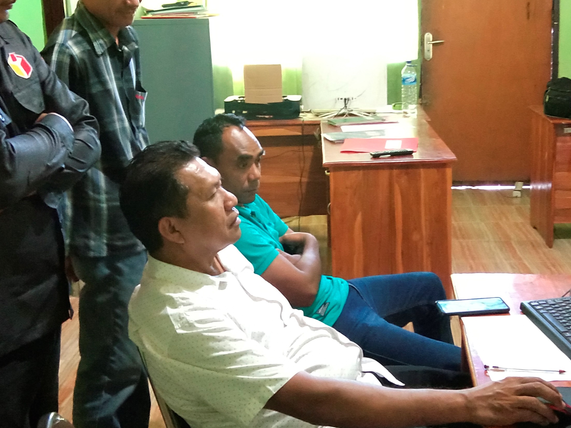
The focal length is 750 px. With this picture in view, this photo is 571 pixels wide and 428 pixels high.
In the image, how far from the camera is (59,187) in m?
1.53

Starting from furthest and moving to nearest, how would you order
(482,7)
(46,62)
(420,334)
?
1. (482,7)
2. (420,334)
3. (46,62)

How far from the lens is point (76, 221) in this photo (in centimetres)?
192

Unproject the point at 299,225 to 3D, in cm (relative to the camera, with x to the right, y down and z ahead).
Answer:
(9, 7, 474)

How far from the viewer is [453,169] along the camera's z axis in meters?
5.47

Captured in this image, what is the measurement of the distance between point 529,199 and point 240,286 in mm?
4061

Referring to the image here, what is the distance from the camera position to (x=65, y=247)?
1661 mm

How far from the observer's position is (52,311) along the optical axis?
1521 millimetres

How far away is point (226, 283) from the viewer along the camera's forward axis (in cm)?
140

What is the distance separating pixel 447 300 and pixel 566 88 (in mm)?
2609

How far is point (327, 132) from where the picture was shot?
3721 mm

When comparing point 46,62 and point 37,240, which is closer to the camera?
point 37,240

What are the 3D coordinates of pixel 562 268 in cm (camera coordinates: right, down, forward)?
(141, 28, 379)

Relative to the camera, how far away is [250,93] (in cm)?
411

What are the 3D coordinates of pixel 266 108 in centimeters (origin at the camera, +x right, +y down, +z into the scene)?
(-10, -58, 408)

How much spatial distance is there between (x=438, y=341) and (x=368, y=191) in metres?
1.27

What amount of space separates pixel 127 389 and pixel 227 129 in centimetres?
78

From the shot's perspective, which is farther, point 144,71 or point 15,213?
point 144,71

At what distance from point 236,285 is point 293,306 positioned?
518 mm

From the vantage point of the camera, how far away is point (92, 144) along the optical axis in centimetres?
161

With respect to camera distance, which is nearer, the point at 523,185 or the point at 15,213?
the point at 15,213

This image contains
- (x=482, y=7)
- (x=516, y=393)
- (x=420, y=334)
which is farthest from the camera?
(x=482, y=7)

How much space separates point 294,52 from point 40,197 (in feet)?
13.5
